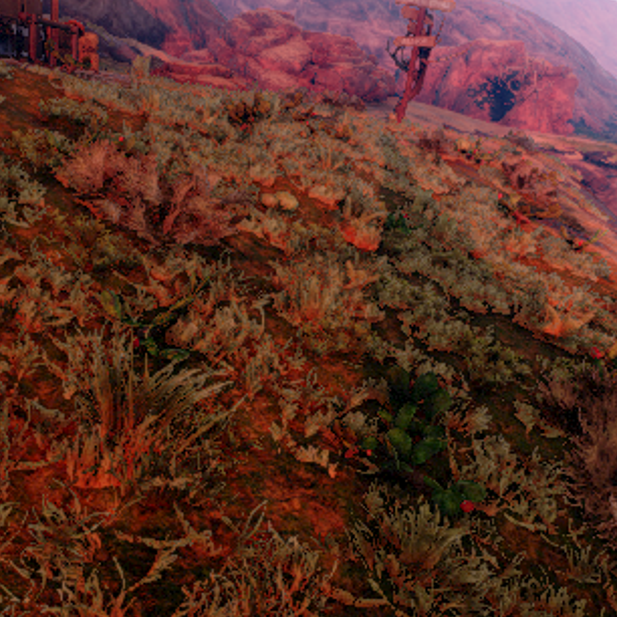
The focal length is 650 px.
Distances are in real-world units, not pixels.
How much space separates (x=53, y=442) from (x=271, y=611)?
1057 mm

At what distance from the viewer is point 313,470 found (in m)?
3.02

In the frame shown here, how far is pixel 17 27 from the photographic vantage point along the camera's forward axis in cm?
1648

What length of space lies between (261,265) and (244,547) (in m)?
2.90

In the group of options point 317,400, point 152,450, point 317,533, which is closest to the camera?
point 152,450

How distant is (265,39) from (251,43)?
0.74 meters

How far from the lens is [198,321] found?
3.56 m

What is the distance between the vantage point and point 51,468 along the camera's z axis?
98.0 inches

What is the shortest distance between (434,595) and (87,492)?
1.43 meters

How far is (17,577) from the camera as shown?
6.63 ft

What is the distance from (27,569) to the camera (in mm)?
2072

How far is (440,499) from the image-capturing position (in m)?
2.88

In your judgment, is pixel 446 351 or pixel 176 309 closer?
pixel 176 309

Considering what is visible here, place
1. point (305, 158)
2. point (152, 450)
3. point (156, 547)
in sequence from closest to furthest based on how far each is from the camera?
point (156, 547) → point (152, 450) → point (305, 158)

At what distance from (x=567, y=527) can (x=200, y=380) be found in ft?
6.69

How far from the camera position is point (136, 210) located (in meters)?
4.22

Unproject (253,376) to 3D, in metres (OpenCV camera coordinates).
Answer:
(-0.31, 0.37, 3.44)

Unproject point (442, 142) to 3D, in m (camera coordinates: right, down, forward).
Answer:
(2.31, -2.90, 11.69)

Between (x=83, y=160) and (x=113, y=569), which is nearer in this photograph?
(x=113, y=569)

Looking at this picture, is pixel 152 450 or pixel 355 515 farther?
pixel 355 515

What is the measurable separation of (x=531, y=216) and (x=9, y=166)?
7.48 meters

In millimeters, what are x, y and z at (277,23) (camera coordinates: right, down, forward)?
(-1668, -13990, 32319)

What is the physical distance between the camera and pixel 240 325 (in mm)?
3941
